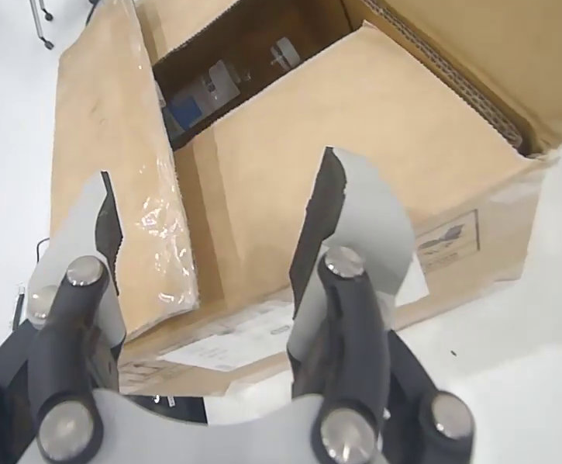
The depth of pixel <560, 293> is 24.9 cm.
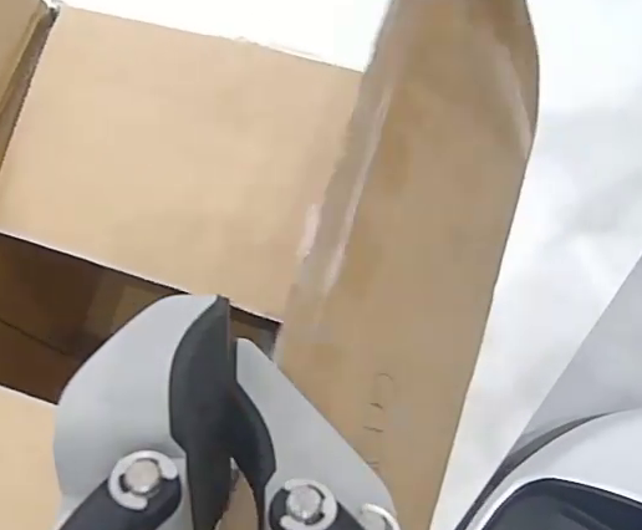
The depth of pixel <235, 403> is 10.8 cm.
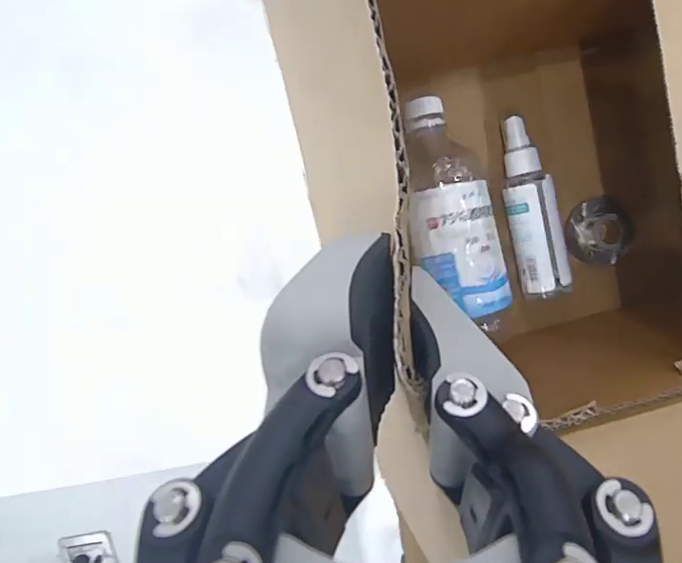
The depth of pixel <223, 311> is 36.9 cm.
